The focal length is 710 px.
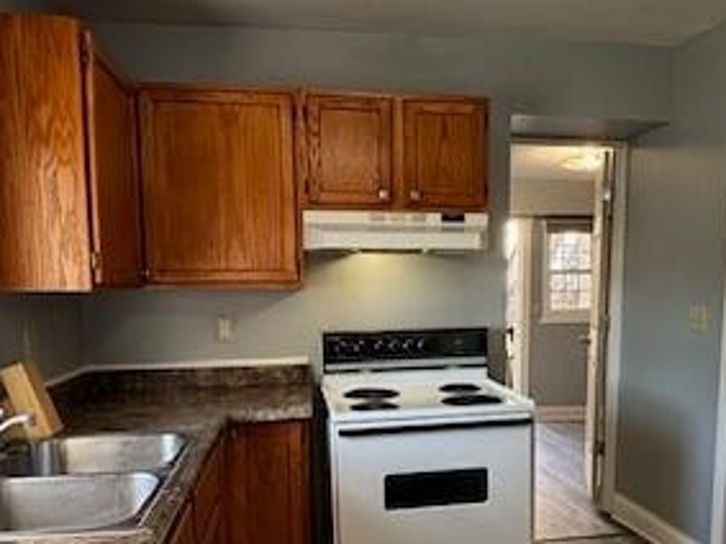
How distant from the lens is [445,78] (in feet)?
10.7

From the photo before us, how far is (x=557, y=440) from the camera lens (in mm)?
5541

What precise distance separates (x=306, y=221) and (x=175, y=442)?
3.50ft

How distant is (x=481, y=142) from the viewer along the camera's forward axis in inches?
117

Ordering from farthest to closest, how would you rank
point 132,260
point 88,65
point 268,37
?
point 268,37, point 132,260, point 88,65

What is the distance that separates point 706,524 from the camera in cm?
288

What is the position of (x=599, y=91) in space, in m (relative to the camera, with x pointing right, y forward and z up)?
(1.11, 3.32, 0.82)

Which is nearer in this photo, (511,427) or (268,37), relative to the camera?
(511,427)

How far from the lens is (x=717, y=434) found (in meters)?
2.80

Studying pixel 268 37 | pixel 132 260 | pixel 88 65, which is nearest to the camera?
pixel 88 65

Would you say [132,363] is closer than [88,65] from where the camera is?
No

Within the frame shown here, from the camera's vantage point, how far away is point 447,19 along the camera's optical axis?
306cm

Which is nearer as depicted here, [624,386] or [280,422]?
[280,422]

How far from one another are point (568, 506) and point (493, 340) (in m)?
1.39

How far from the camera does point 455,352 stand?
3.17 meters

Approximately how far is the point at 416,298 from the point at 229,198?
93 centimetres

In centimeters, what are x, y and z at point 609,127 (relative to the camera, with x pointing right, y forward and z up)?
(123, 349, 69)

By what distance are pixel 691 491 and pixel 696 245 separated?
112cm

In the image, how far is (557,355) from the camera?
634 centimetres

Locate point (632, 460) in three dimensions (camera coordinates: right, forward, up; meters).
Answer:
(1.43, 3.52, -1.00)

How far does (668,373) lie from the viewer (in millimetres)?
3230

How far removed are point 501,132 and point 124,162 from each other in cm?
161

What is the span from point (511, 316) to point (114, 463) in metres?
4.63
